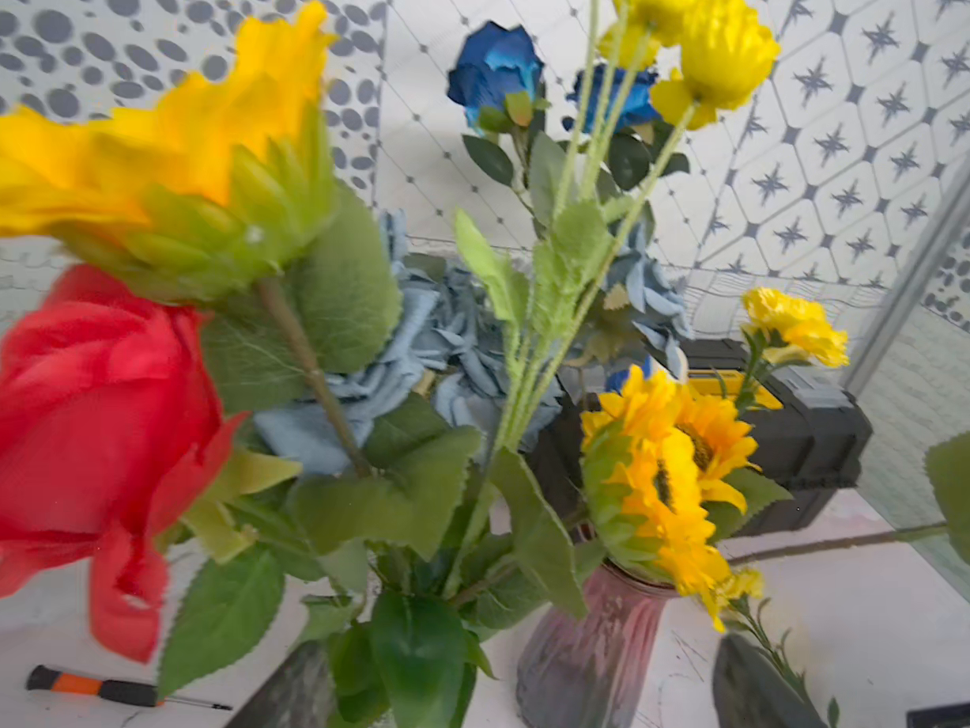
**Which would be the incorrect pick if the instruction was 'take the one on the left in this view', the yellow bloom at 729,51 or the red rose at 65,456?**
the yellow bloom

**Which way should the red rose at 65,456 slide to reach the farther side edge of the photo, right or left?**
right

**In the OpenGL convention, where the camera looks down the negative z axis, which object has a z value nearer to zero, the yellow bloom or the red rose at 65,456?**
the red rose

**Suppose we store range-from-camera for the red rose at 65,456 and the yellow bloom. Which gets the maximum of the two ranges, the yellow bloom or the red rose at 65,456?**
the yellow bloom

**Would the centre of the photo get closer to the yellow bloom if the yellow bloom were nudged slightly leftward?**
yes

